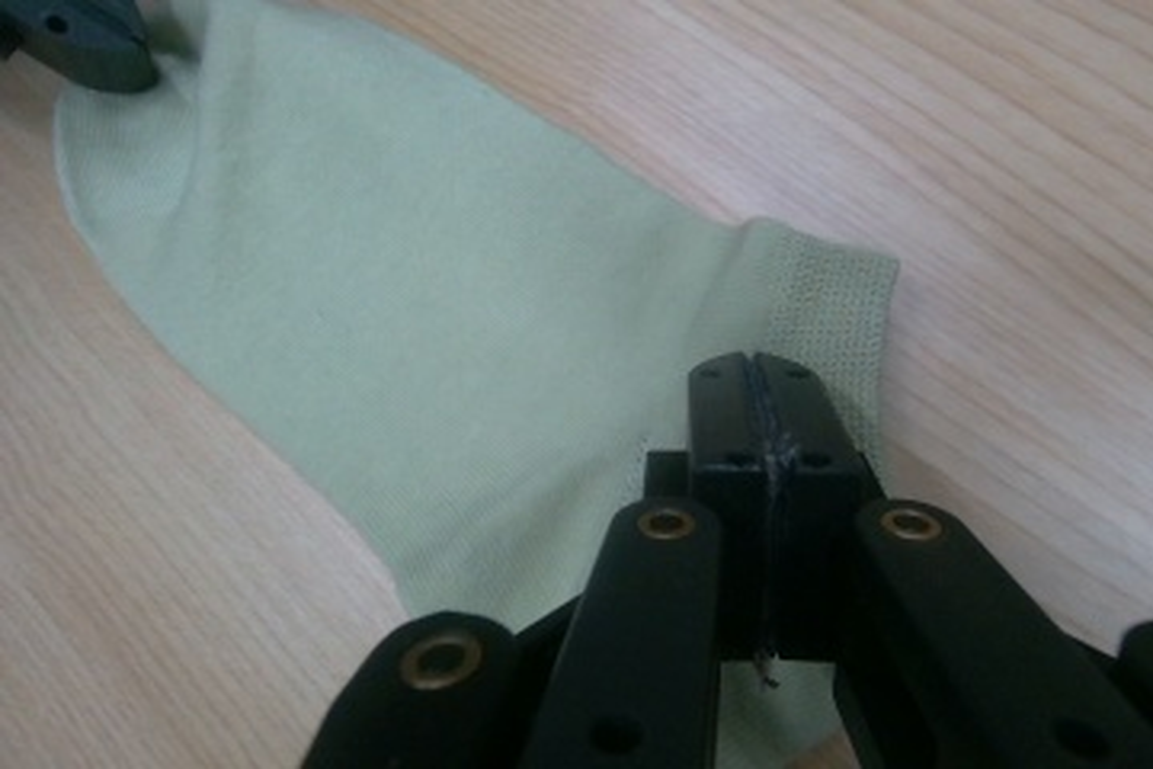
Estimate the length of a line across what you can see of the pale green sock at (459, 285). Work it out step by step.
Real size ≈ 8.1 cm
Endpoints: (353, 521), (534, 121)
Apparent size = √((534 - 353)² + (521 - 121)²) = 439 px
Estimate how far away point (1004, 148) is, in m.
0.124
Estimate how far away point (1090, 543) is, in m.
0.105
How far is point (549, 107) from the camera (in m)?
0.138
